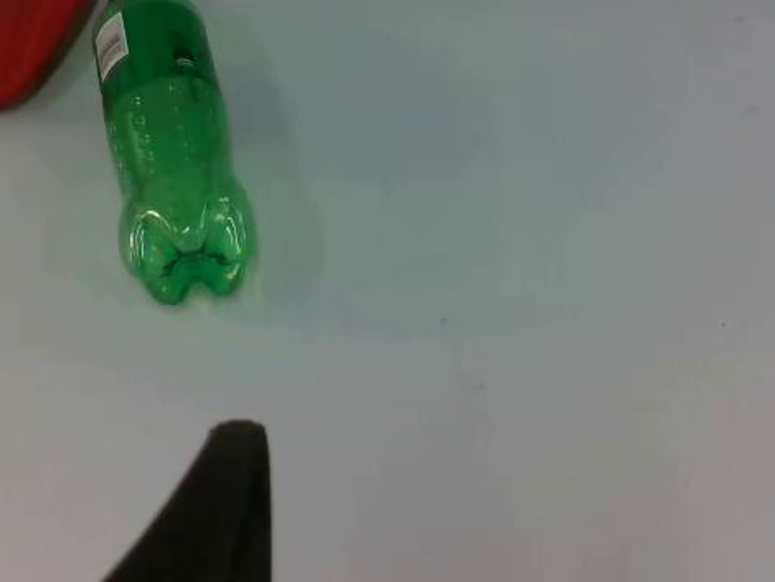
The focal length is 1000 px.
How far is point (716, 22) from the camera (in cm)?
59.9
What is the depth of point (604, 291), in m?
0.477
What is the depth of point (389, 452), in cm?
42.6
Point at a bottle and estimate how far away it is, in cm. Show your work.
Pixel: (185, 231)
Endpoints: (106, 125), (225, 110)
Apparent size = √((225 - 106)² + (125 - 110)²) = 120 px
Physical size ≈ 5.9 cm
Depth = focal length × physical size / apparent size = 1000 × 5.9 / 120 = 49.2 cm
